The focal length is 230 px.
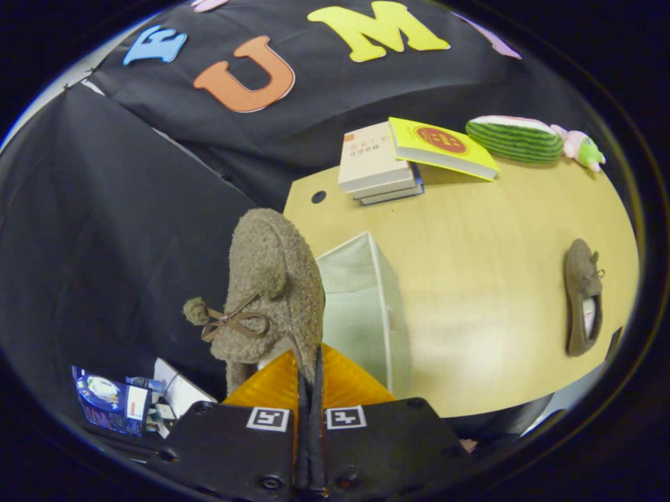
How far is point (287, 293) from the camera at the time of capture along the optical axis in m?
0.14

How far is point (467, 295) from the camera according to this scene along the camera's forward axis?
36.1cm

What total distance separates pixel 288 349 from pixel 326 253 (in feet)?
0.81

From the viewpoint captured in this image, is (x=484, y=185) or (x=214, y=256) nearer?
(x=484, y=185)

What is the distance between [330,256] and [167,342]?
33.53 inches

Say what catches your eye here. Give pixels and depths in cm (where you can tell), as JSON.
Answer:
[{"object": "shoe", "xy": [273, 292]}, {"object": "watermelon-slice plush", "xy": [514, 138]}, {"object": "wooden table", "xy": [482, 292], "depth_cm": 34.8}, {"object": "yellow book", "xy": [442, 146], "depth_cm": 43.4}, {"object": "blue printed box", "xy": [111, 400]}]

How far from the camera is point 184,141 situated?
0.70 meters

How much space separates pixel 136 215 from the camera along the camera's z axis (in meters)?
0.58

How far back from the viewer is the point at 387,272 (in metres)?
0.35

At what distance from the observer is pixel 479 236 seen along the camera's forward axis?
40.8 cm

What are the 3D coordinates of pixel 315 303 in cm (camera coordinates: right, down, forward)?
(-1.2, 3.8, 14.0)

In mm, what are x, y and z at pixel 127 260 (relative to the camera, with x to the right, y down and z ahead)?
(-734, 29, 566)

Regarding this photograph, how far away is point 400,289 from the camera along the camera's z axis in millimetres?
435

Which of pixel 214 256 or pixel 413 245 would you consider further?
pixel 214 256

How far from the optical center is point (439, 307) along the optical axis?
1.237 ft

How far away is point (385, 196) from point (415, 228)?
5.07 inches

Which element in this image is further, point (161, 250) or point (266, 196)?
point (266, 196)

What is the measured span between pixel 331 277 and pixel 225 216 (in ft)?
2.30
